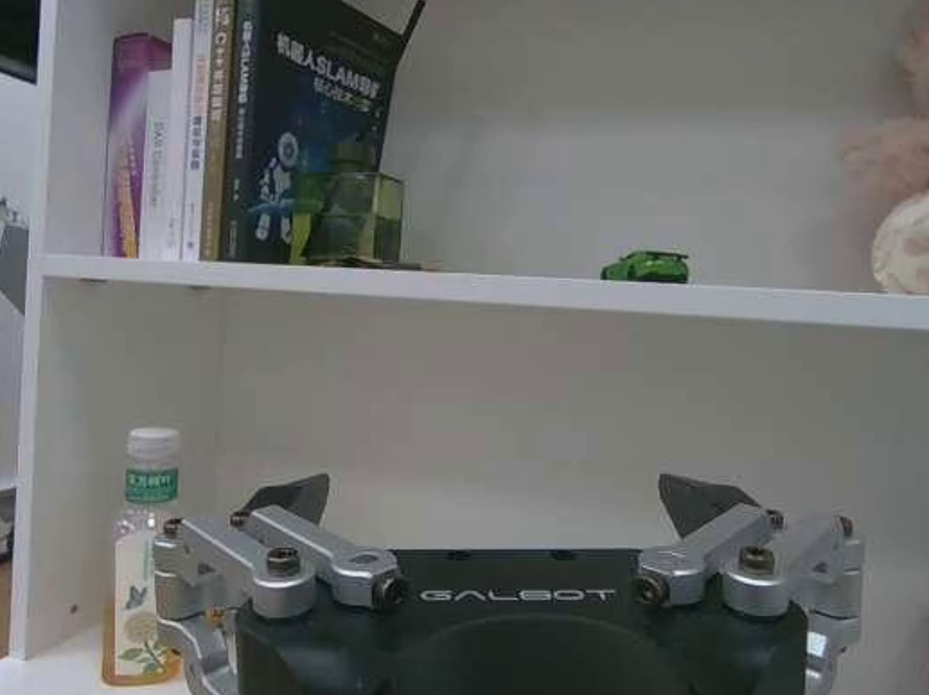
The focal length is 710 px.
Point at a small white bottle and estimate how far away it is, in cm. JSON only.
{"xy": [135, 658], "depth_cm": 56.3}
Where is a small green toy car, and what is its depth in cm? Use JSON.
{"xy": [645, 266], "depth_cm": 46.1}
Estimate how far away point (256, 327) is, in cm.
79.5
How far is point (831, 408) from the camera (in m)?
0.602
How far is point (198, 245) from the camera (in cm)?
59.5
